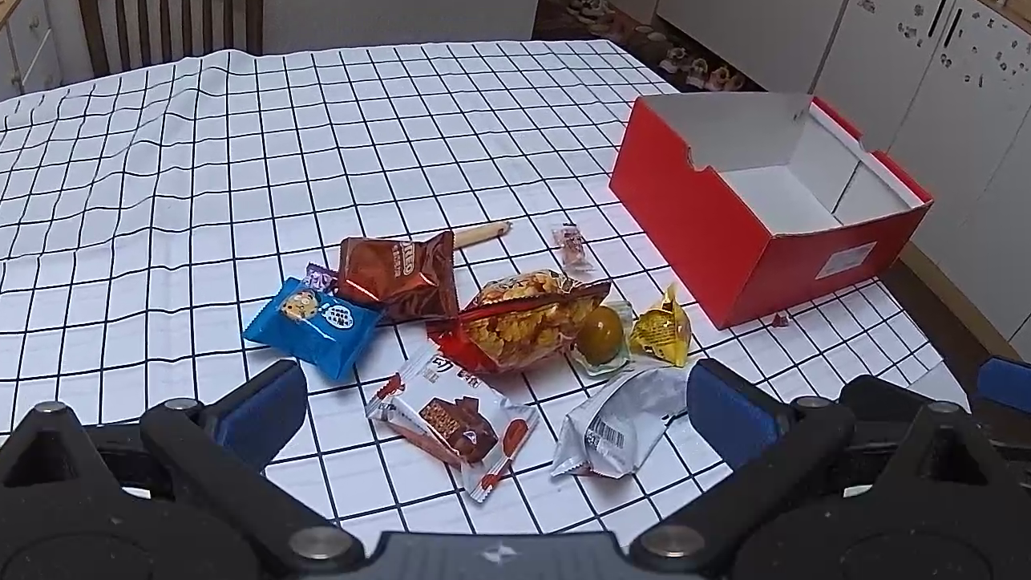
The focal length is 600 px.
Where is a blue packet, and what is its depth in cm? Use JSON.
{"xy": [313, 327], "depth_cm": 37.0}
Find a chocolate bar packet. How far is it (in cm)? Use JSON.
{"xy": [454, 422], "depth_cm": 34.4}
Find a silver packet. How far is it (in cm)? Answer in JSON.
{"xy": [617, 423], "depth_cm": 36.7}
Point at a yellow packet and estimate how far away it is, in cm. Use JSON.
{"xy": [661, 330], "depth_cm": 41.5}
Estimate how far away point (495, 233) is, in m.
0.514
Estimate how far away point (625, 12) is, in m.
2.937
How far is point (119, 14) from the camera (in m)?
1.060
